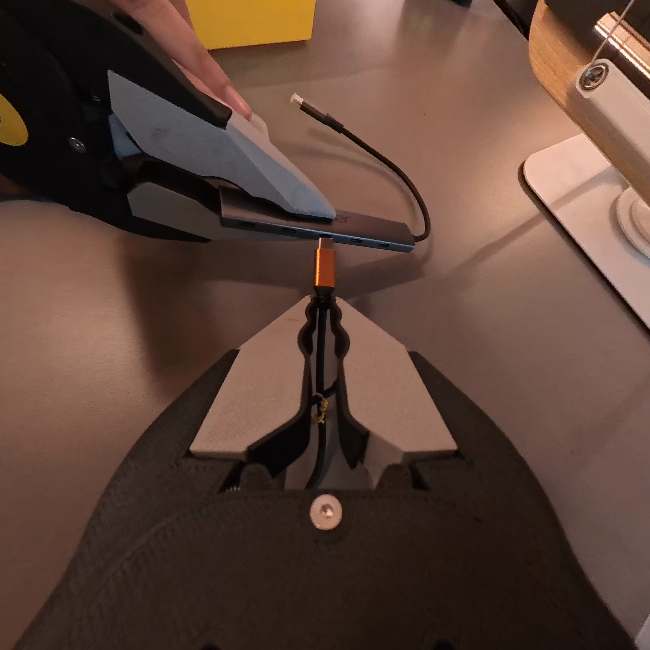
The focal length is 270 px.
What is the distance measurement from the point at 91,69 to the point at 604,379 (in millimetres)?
334

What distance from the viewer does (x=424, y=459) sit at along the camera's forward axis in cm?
6.3

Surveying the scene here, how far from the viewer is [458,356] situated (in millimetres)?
194

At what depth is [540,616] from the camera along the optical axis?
0.128ft

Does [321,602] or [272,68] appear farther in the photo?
[272,68]

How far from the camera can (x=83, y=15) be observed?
0.085 m

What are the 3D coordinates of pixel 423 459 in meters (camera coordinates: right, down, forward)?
(0.023, 0.031, 0.063)

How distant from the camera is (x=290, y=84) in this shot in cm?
25.2

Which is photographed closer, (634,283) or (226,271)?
(226,271)

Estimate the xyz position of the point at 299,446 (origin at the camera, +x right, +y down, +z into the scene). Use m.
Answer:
(-0.007, 0.033, 0.073)

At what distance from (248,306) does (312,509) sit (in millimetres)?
154

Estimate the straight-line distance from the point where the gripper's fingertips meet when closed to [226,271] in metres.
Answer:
0.084

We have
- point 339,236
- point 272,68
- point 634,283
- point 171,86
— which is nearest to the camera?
point 171,86

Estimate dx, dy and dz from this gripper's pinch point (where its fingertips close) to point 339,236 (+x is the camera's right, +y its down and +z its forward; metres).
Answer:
(0.009, -0.036, 0.002)

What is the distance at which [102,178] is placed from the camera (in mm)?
128

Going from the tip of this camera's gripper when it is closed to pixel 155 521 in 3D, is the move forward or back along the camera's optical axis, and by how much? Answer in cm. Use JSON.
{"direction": "back", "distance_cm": 10.1}

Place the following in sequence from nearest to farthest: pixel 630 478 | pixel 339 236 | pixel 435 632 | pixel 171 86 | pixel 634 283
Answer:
pixel 435 632 < pixel 171 86 < pixel 339 236 < pixel 630 478 < pixel 634 283

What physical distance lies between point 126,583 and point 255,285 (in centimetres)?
16.7

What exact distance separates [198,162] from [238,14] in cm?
22.0

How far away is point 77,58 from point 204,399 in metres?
0.125

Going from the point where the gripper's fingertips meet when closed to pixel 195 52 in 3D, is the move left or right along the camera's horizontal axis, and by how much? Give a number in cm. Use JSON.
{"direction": "left", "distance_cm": 5.4}

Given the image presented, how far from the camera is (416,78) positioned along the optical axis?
0.274 metres

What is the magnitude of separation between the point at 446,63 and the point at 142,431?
0.429m

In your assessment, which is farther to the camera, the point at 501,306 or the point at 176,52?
the point at 501,306

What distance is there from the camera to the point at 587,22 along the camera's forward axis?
157mm

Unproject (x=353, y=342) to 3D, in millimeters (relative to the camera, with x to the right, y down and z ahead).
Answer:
(10, 6, 99)

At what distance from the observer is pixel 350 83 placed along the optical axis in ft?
0.859
